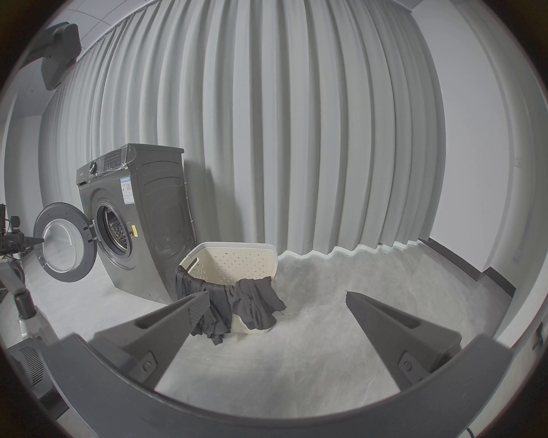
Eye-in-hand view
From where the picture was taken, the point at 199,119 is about 840 millimetres away.
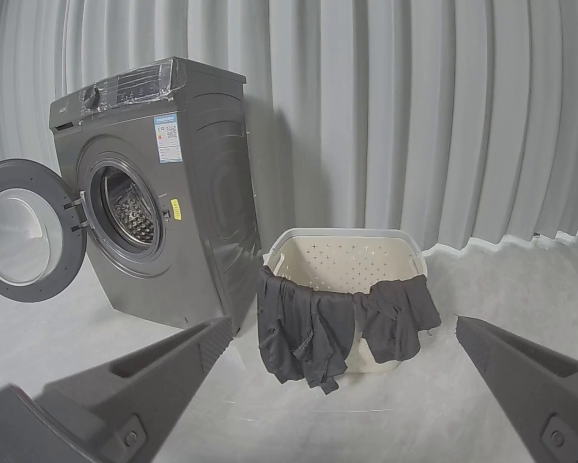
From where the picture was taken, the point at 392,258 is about 689 millimetres away.
